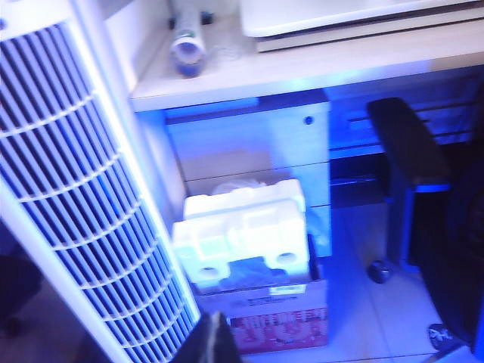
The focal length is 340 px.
[request] side-to-side offset of the white slatted grille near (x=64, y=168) from fingertips
[reply] Left: 169 mm
[request] how far do the fingers have to go forward to get to the white slatted grille
[reply] 230 mm
